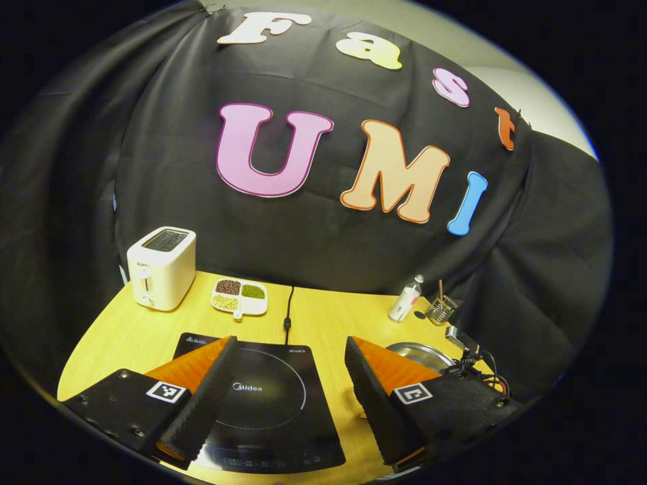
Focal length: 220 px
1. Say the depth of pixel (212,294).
505 mm
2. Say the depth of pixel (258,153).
529 mm
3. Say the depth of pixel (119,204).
465 mm
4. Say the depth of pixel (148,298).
351 mm
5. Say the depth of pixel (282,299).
620 mm
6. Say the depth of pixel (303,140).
534 mm
